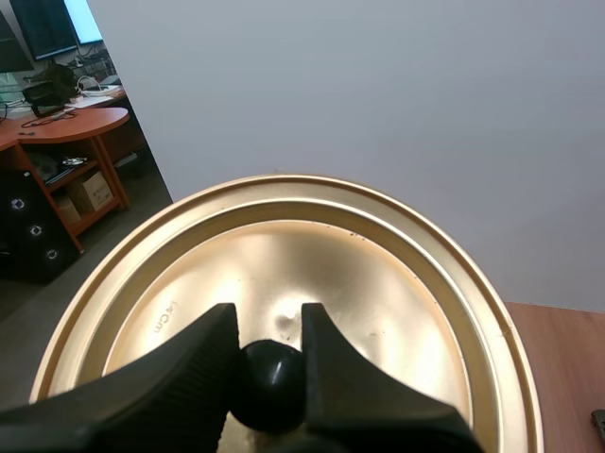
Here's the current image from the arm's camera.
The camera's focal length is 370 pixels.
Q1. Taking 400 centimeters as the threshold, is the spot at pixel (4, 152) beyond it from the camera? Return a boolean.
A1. False

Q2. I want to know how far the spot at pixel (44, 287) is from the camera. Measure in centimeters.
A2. Approximately 197 centimeters.

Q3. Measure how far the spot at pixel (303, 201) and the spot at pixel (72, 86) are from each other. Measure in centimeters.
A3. Approximately 279 centimeters.

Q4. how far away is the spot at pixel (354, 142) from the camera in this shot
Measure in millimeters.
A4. Approximately 489 millimeters.

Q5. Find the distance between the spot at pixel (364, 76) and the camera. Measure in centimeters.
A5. Approximately 44 centimeters.

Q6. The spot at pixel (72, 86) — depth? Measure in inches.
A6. Approximately 92 inches.

